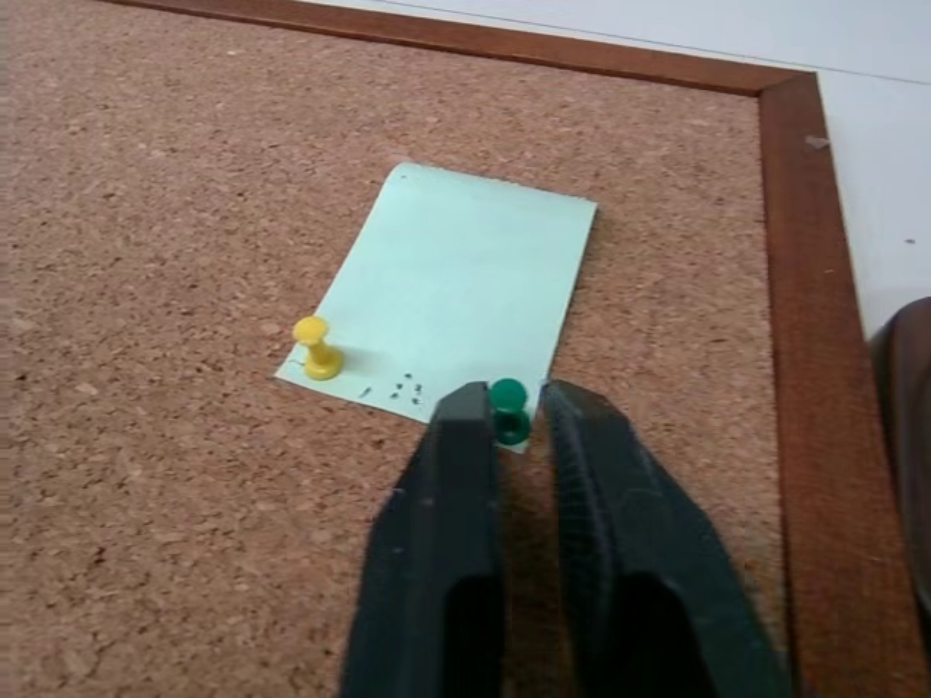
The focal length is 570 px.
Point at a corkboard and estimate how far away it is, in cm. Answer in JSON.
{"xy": [201, 160], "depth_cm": 15.3}
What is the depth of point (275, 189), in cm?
14.6
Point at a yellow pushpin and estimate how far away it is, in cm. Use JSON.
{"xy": [325, 359], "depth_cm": 11.0}
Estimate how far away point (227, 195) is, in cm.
14.4
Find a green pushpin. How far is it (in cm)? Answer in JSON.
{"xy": [509, 396], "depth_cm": 10.0}
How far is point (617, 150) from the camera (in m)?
0.158
